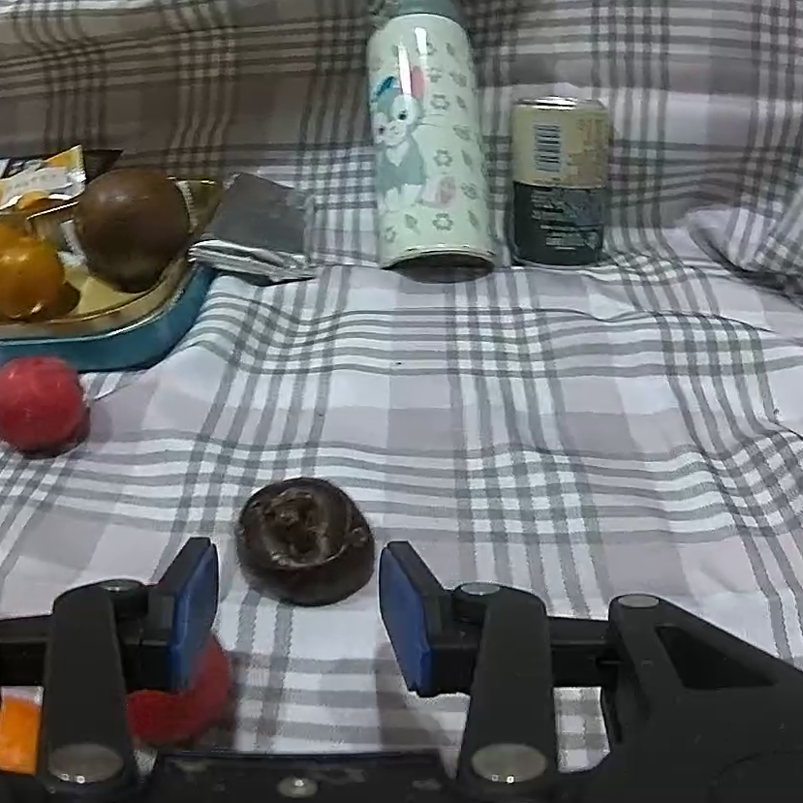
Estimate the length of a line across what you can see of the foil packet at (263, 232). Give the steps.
Physical span: about 5.8 cm
Edge pixels: (213, 214), (312, 250)
Span in the image = sqrt((312 - 213)^2 + (250 - 214)^2) = 105 px
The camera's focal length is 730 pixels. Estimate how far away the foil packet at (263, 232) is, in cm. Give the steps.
Depth = focal length * physical span / span in the image = 730 * 5.8 / 105 = 40.3 cm
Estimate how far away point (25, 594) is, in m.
0.22
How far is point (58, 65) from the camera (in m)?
0.45
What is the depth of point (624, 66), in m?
0.36
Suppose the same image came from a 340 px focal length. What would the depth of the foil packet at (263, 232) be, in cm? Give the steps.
Depth = focal length * physical span / span in the image = 340 * 5.8 / 105 = 18.8 cm
